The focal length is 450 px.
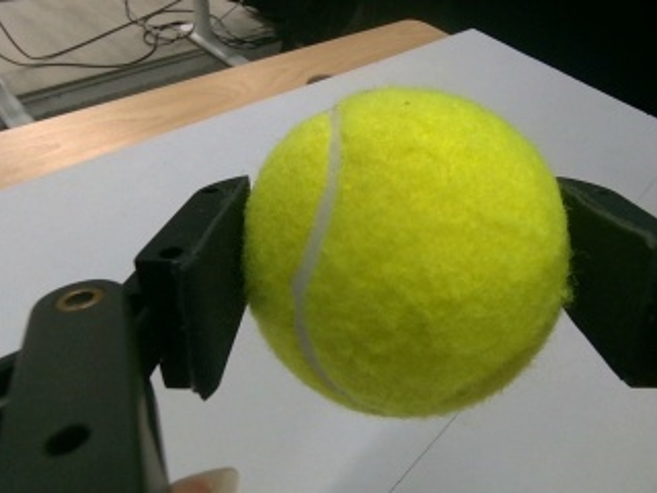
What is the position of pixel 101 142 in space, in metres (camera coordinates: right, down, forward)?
(-0.188, -0.087, 0.391)

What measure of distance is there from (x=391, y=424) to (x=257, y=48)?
6.710 feet

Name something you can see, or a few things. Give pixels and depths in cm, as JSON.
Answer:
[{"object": "yellow tennis ball", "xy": [407, 247], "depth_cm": 7.0}]

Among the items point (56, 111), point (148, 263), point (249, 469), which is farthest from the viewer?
point (56, 111)

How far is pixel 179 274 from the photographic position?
7.4cm

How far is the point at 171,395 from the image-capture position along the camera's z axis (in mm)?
225

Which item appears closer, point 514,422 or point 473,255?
point 473,255

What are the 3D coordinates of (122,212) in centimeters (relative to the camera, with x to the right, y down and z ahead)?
(-13.5, -2.2, 30.8)

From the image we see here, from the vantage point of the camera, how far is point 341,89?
1.459 ft

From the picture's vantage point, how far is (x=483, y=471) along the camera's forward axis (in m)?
0.206

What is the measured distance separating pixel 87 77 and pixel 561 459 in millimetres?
1944

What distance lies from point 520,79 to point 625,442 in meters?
0.420

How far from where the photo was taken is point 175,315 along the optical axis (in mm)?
78

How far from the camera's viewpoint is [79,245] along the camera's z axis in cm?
28.6

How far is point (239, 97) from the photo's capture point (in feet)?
1.505

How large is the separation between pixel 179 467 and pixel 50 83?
1844 mm

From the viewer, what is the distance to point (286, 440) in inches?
8.38

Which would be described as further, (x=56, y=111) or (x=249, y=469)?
(x=56, y=111)
